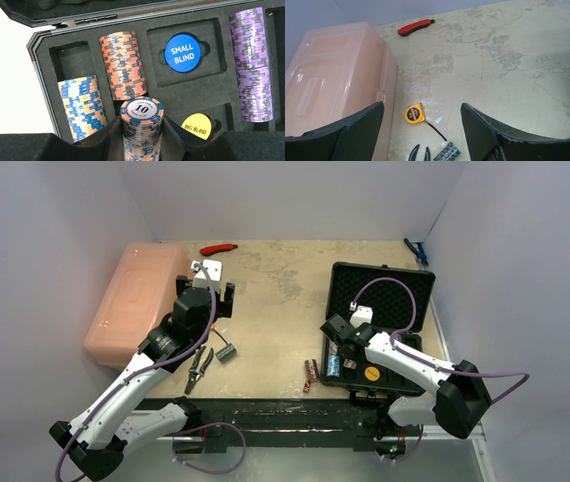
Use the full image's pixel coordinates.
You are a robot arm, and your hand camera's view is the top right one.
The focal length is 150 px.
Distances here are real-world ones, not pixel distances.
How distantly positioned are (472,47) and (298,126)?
518 millimetres

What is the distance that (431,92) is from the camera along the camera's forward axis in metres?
0.478

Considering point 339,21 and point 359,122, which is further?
point 339,21

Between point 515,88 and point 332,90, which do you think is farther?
point 515,88

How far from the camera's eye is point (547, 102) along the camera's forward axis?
39.8 cm

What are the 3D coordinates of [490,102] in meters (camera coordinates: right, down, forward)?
(0.181, 0.064, 0.429)

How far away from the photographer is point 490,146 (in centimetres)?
7.8

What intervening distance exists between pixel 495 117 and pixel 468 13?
1.394 ft

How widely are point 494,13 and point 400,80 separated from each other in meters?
0.449

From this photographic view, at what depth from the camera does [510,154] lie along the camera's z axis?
0.060 meters

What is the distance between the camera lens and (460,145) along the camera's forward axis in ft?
1.298

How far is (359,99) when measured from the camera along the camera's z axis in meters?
0.310

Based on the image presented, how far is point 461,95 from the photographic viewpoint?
0.456 meters

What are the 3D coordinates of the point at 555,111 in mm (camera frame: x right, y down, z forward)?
(341, 83, 386)

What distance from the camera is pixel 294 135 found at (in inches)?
10.58

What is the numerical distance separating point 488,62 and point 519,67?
0.301 ft

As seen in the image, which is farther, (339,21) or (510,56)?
(339,21)

